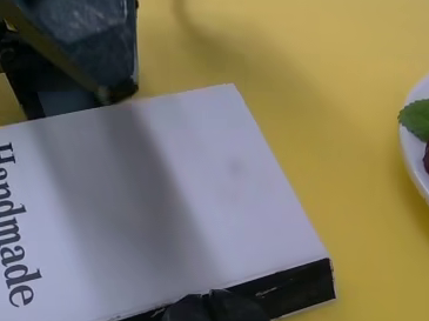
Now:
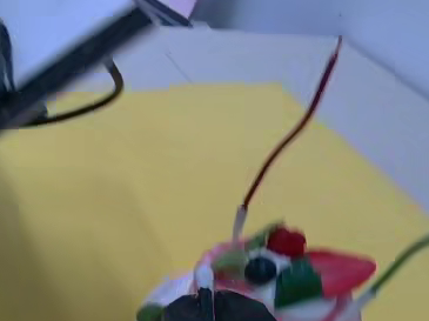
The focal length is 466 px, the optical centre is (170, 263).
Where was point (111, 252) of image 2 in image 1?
[328, 66]
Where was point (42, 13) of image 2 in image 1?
out of view
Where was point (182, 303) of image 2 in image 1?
on the gripper
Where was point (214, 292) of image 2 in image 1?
on the gripper
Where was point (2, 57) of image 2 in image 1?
moved
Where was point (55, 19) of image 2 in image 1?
out of view
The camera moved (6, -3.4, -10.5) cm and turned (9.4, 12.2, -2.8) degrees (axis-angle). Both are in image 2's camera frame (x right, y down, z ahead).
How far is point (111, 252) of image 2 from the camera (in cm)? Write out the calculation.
Match in image 1: (328, 66)
Lens distortion: small
With the camera's turn undone = (328, 66) rotated by (-9.4, -12.2, 2.8) degrees = (225, 163)
Parallax in x = 225 - 111 = 114 px
Pixels from centre = 225 - 170 = 55 px
Depth = (focal length × move right - pixels from centre × move ahead) / parallax = (466 × 6 - 55 × (-10.5)) / 114 = (2796 - (-577.5)) / 114 = 3373.5 / 114 = 29.6 cm
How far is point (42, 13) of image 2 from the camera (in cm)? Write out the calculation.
Match in image 1: out of view, so can't triangulate
Estimated depth ≈ 13.8 cm
